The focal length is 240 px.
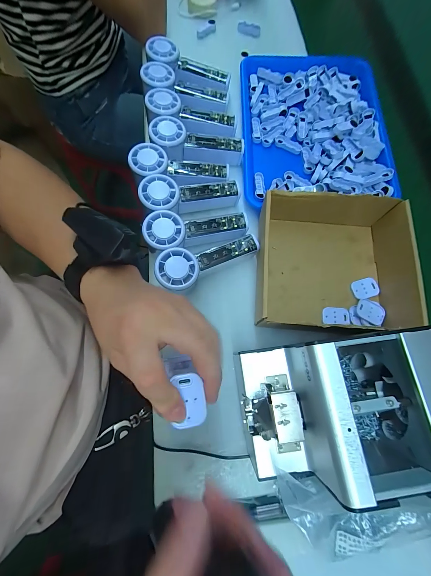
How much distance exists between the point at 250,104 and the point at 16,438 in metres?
0.594

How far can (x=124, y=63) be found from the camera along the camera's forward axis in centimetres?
73.4

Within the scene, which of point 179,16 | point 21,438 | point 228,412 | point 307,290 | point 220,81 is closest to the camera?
point 21,438

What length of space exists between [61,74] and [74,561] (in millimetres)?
956

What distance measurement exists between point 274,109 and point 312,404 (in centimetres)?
49.4

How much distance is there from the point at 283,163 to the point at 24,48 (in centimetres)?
63.4

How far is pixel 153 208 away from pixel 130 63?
29.64 inches

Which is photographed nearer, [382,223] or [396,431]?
[396,431]

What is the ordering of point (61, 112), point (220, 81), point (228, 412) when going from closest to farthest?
point (228, 412) → point (220, 81) → point (61, 112)

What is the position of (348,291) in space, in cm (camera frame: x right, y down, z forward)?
(20.2, 0.5, 36.2)

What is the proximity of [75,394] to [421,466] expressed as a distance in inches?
14.06

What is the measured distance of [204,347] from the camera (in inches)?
7.15

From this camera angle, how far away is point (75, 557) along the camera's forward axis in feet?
1.137

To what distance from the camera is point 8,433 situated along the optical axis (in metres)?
0.215

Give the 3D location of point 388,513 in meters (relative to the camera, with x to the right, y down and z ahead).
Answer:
(0.161, 0.210, 0.222)

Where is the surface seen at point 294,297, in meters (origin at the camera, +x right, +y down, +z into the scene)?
(0.119, 0.014, 0.360)

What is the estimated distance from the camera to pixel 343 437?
0.189 meters

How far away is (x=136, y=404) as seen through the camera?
0.382 m

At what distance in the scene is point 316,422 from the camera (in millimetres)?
244

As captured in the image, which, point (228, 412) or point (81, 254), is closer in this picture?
point (81, 254)

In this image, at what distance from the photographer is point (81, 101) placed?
631mm

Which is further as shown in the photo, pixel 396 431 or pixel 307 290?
pixel 307 290

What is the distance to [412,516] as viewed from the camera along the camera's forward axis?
8.54 inches
